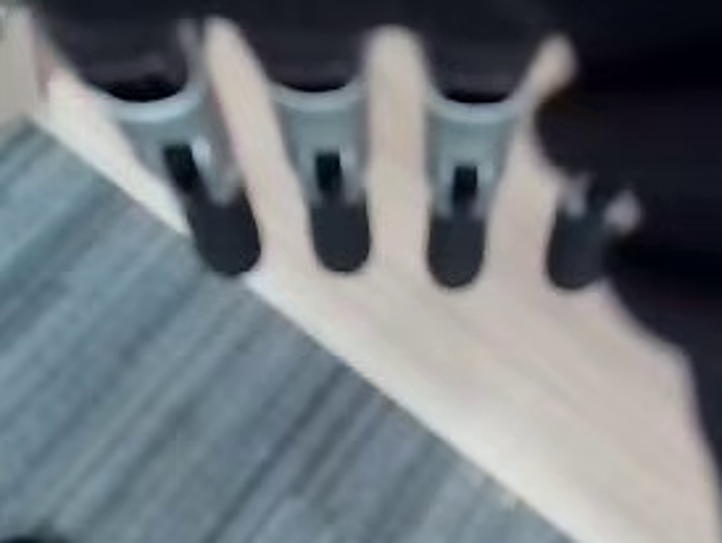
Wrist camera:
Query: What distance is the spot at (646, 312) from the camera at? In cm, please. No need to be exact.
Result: Its depth is about 6 centimetres.
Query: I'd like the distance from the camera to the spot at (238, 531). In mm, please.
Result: Close to 576 millimetres.
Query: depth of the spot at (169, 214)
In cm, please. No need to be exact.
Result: Its depth is about 64 centimetres.
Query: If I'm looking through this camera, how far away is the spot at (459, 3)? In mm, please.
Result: I'd estimate 68 millimetres.
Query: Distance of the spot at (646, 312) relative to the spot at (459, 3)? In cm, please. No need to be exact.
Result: Looks like 3 centimetres.
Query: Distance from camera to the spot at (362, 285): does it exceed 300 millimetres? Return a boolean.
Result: true
